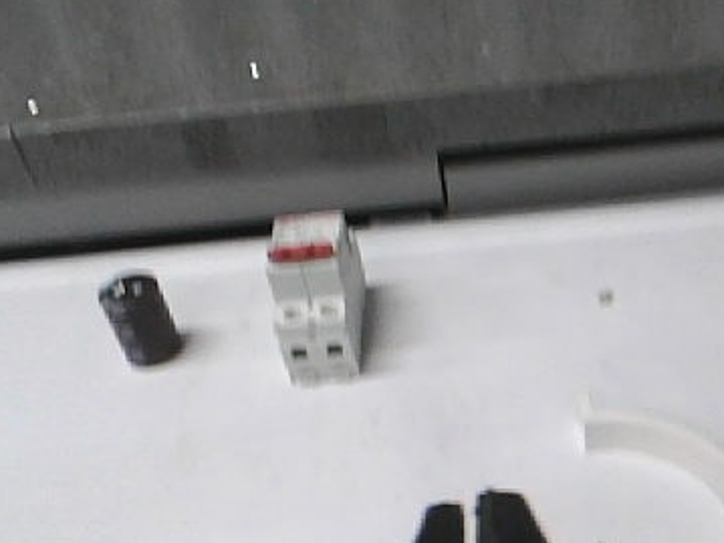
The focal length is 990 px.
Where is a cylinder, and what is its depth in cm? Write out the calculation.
Position in the image: (134, 301)
Edges: (120, 275), (161, 363)
Size in the image = sqrt((161 - 120)**2 + (363 - 275)**2) = 97 px
Real size ~ 5.1 cm
Distance from the camera = focal length * real size / size in the image = 990 * 5.1 / 97 = 52.1 cm
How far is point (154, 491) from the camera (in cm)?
46.0
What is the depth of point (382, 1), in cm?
63.7
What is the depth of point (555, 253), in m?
0.57
